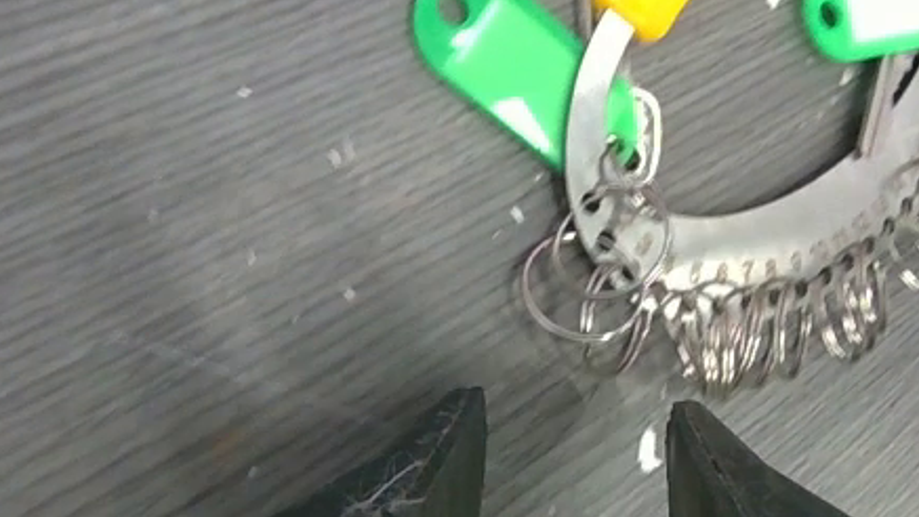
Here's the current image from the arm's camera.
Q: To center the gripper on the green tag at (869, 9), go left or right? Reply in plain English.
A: To reach the green tag at (869, 9), the hand has to go right.
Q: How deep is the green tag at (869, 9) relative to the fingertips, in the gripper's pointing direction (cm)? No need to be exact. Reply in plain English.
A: Moving straight along its axis, the tool tip reaches the level of the green tag at (869, 9) after 9cm.
